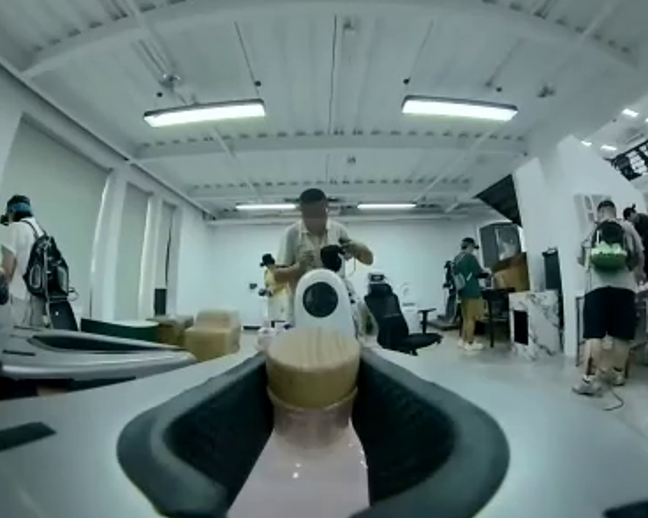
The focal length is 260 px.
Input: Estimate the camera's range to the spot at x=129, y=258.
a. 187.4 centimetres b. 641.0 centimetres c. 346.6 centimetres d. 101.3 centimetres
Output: c
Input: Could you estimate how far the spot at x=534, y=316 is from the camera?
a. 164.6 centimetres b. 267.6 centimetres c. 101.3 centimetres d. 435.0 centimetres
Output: b
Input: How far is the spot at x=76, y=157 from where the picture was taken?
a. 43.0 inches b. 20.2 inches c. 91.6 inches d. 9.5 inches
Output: c
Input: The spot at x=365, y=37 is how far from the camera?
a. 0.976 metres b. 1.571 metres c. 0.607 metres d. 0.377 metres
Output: b
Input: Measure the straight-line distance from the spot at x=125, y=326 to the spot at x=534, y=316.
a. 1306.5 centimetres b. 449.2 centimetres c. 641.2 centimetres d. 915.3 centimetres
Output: b
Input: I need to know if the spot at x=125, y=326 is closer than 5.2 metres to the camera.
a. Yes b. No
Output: a
